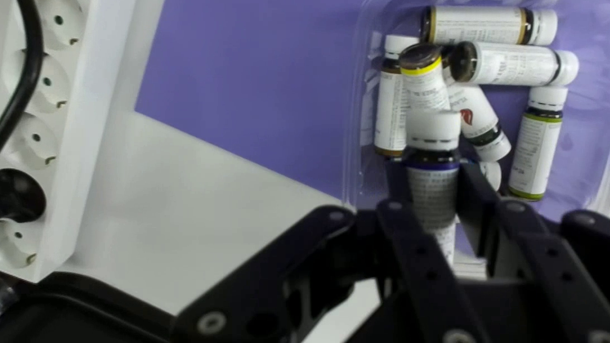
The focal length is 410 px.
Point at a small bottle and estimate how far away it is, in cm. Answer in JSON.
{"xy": [542, 120], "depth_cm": 26.3}
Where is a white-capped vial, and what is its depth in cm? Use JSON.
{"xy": [393, 103], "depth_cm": 26.4}
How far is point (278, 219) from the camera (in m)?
0.323
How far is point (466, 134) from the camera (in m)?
0.275
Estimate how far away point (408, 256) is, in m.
0.096
